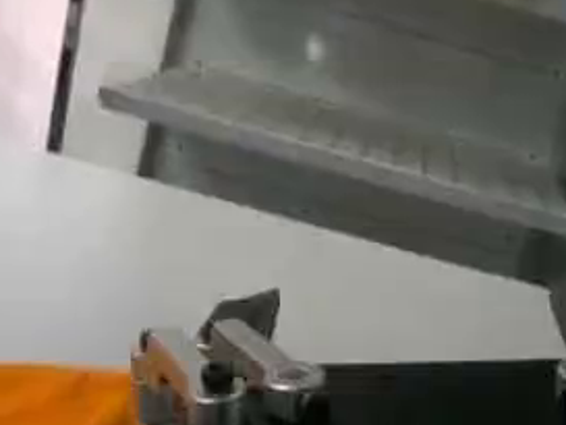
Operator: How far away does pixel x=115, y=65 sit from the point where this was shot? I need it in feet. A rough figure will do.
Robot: 4
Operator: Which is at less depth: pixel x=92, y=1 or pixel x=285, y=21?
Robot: pixel x=92, y=1
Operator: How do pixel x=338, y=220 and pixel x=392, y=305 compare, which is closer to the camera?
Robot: pixel x=392, y=305
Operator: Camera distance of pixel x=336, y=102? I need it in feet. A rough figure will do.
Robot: 5
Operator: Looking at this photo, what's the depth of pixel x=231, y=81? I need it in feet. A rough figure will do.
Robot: 5
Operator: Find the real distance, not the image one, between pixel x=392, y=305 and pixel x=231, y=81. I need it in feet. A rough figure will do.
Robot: 3
